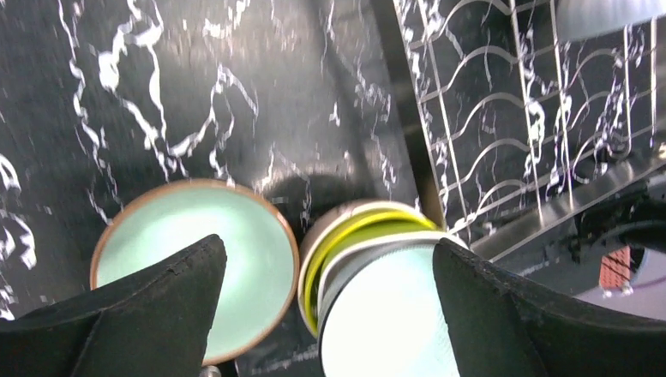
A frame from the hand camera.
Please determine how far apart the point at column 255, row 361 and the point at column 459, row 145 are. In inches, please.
10.7 in
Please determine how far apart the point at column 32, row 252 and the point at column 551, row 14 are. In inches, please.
18.9 in
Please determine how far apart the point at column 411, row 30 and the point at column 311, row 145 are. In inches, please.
5.1 in
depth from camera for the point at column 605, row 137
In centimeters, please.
42.6 cm
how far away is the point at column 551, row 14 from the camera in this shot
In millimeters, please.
362 mm
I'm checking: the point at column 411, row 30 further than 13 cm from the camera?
Yes
